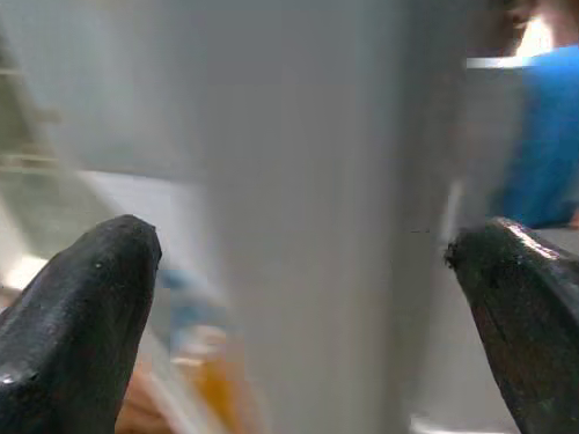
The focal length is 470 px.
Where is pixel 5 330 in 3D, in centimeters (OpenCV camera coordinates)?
(-3.8, 1.5, 6.0)

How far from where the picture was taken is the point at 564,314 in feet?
0.226

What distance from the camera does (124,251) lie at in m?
0.083

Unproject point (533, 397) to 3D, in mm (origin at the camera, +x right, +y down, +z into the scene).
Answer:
(38, 28, 74)

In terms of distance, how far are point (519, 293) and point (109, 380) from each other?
0.229ft

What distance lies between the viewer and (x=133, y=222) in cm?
9.6

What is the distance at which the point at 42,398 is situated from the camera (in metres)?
0.058

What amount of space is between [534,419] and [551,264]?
0.081 ft

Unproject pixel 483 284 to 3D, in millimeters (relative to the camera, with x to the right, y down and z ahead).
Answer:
(37, 13, 90)

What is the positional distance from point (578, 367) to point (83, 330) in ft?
0.229

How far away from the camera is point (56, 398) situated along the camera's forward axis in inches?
2.35

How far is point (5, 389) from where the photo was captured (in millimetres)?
55

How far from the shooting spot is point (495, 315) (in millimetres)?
85

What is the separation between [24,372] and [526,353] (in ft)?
0.242

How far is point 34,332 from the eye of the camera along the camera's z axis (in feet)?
0.197

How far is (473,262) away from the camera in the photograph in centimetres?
9.3
